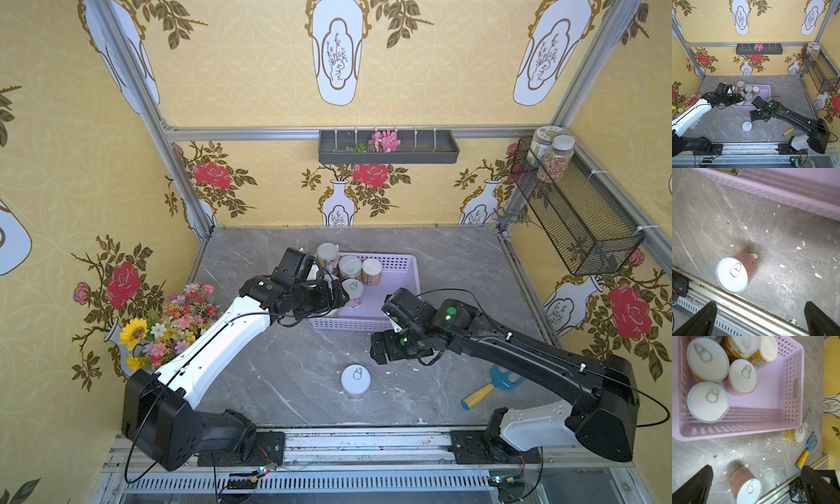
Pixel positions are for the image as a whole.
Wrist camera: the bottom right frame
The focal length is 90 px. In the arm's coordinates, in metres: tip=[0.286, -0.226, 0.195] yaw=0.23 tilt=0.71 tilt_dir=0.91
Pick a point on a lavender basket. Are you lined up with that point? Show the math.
Lavender basket: pixel (791, 397)
Where the gripper would land if lowered straight down: (716, 434)
Error right in the image ≈ 0.254 m
Error up in the image ≈ 0.108 m
Image right, in the arm's axes = (cos(yaw), sin(yaw)) = (cos(0.23), sin(0.23)) = (0.974, 0.228)
Image up, in the arm's axes = (-sin(yaw), cos(yaw)) = (-0.228, 0.974)
Move = error right × image right + error up × image up = 0.254 × (0.974, 0.228) + 0.108 × (-0.228, 0.974) = (0.223, 0.163) m
New position = tip + move = (0.286, -0.226) + (0.223, 0.163) = (0.509, -0.063) m
Distance to move = √(0.223² + 0.163²) = 0.276 m
Lined up (within 0.02 m)? 0.276 ≥ 0.02, so no
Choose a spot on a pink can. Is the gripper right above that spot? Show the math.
Pink can: pixel (745, 484)
Where the gripper would land if lowered straight down: (716, 434)
Error right in the image ≈ 0.055 m
Error up in the image ≈ -0.117 m
Image right, in the arm's axes = (cos(yaw), sin(yaw)) = (cos(0.23), sin(0.23)) = (0.974, 0.228)
Image up, in the arm's axes = (-sin(yaw), cos(yaw)) = (-0.228, 0.974)
Move = error right × image right + error up × image up = 0.055 × (0.974, 0.228) + (-0.117) × (-0.228, 0.974) = (0.080, -0.101) m
New position = tip + move = (0.286, -0.226) + (0.080, -0.101) = (0.366, -0.327) m
Distance to move = √(0.080² + (-0.101)²) = 0.129 m
Lined up (within 0.02 m)? 0.129 ≥ 0.02, so no
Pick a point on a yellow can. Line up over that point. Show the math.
Yellow can: pixel (794, 435)
Where the gripper would land if lowered straight down: (716, 434)
Error right in the image ≈ 0.256 m
Error up in the image ≈ -0.022 m
Image right, in the arm's axes = (cos(yaw), sin(yaw)) = (cos(0.23), sin(0.23)) = (0.974, 0.228)
Image up, in the arm's axes = (-sin(yaw), cos(yaw)) = (-0.228, 0.974)
Move = error right × image right + error up × image up = 0.256 × (0.974, 0.228) + (-0.022) × (-0.228, 0.974) = (0.254, 0.037) m
New position = tip + move = (0.286, -0.226) + (0.254, 0.037) = (0.540, -0.189) m
Distance to move = √(0.254² + 0.037²) = 0.257 m
Lined up before the move (within 0.02 m)? 0.257 ≥ 0.02, so no
